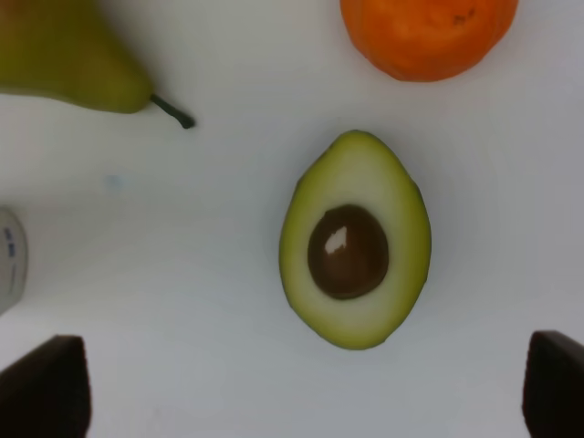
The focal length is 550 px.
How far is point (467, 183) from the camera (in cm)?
27.0
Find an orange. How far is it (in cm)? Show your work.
Position in the image: (429, 32)
Edge pixels: (351, 41), (498, 41)
Size in the image = 498 - 351 = 147 px
Physical size ≈ 6.1 cm
Depth = focal length × physical size / size in the image = 550 × 6.1 / 147 = 22.8 cm
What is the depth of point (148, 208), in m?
0.28
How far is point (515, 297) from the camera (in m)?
0.27
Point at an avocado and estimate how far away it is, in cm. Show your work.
Position in the image: (355, 239)
Edge pixels: (294, 310), (414, 183)
Size in the image = √((414 - 294)² + (310 - 183)²) = 175 px
Physical size ≈ 7.7 cm
Depth = focal length × physical size / size in the image = 550 × 7.7 / 175 = 24.2 cm
